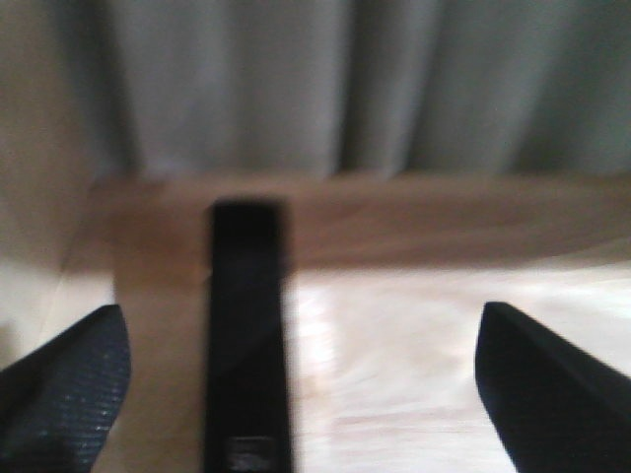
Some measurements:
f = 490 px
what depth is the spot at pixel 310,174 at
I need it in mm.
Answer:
It's 368 millimetres away.
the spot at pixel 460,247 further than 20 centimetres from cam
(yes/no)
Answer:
Yes.
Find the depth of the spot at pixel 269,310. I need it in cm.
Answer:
Depth: 20.5 centimetres.
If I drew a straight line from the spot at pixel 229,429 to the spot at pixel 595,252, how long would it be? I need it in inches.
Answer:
10.3 inches
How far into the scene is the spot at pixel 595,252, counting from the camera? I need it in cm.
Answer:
I'd say 31.7 centimetres.
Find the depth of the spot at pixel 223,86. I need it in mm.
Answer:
Depth: 335 millimetres.
